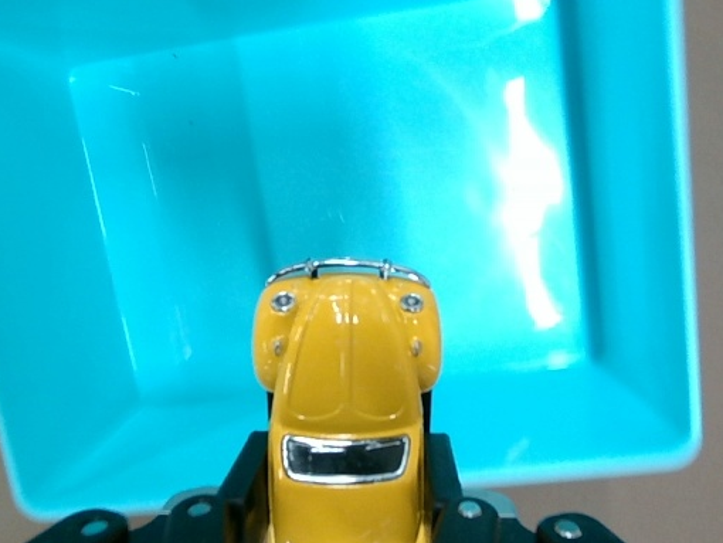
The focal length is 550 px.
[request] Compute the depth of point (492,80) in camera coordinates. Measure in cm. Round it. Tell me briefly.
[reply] The camera sees point (492,80) at a depth of 29cm.
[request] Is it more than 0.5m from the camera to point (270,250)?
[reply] Nope.
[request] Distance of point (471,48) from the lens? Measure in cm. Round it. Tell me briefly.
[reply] The camera is separated from point (471,48) by 29cm.
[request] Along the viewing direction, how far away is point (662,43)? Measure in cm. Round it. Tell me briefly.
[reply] The distance between the lens and point (662,43) is 21cm.
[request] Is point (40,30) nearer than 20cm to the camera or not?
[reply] Nope.
